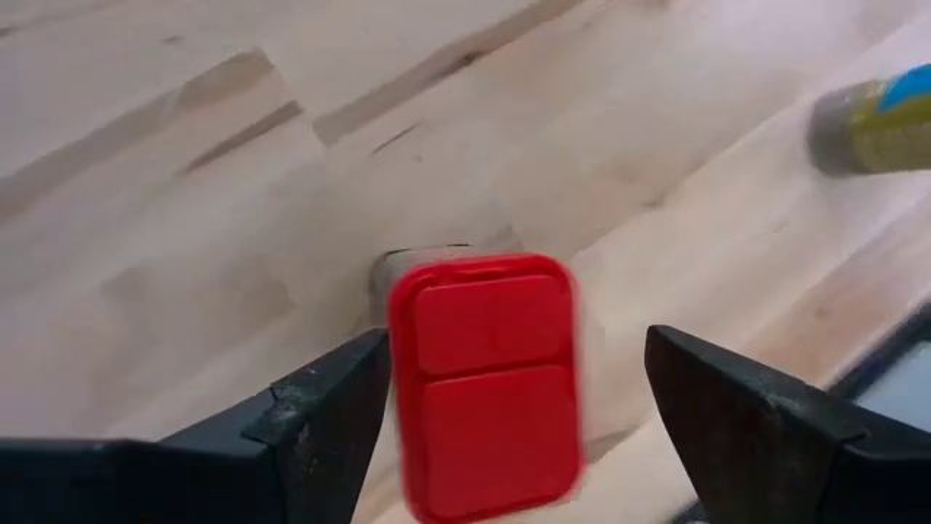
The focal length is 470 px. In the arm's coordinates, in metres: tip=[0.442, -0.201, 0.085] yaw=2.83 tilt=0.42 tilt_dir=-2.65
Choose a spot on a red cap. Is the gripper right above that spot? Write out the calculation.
Red cap: pixel (489, 379)
Where the gripper would land: (505, 344)
Gap right in the image ≈ -0.004 m
Gap up in the image ≈ -0.009 m
Image right, in the arm's axes = (cos(yaw), sin(yaw)) = (cos(2.83), sin(2.83)) = (-0.952, 0.307)
Image up, in the arm's axes = (-sin(yaw), cos(yaw)) = (-0.307, -0.952)
Move = gap right * image right + gap up * image up = -0.004 * (-0.952, 0.307) + (-0.009) * (-0.307, -0.952) = (0.007, 0.007) m
New position = tip + move = (0.442, -0.201) + (0.007, 0.007) = (0.449, -0.194) m
Distance to move = sqrt(0.007^2 + 0.007^2) = 0.010 m
Lined up (within 0.02 m)? 0.010 < 0.02, so yes
